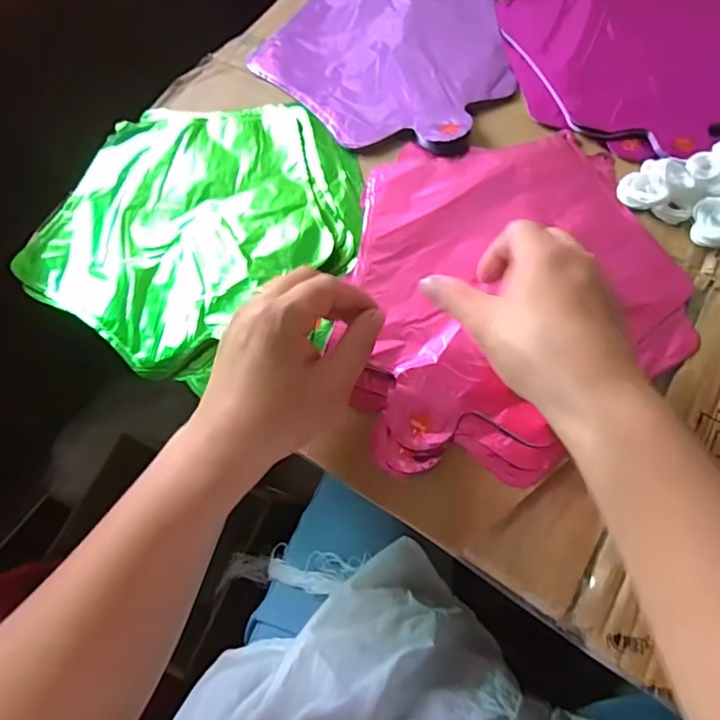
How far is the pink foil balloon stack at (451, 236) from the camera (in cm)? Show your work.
Opposite edges: (523, 143), (523, 489)
Actual size: about 24.5 cm
Apparent size = 489 - 143 = 346 px
Focal length: about 520 px
Distance = focal length * actual size / apparent size = 520 * 24.5 / 346 = 36.8 cm
